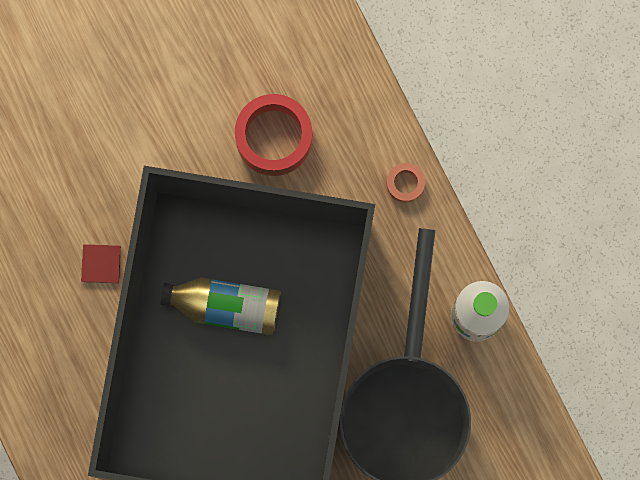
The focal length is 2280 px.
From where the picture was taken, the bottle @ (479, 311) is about 2.90 metres away.
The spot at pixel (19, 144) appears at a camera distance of 3.09 metres.
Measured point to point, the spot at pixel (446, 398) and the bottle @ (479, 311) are 0.19 metres apart.
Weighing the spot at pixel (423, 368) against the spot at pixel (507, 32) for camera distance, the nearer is the spot at pixel (423, 368).
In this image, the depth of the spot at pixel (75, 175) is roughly 3.08 metres.
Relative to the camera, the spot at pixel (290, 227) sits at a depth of 3.07 metres.
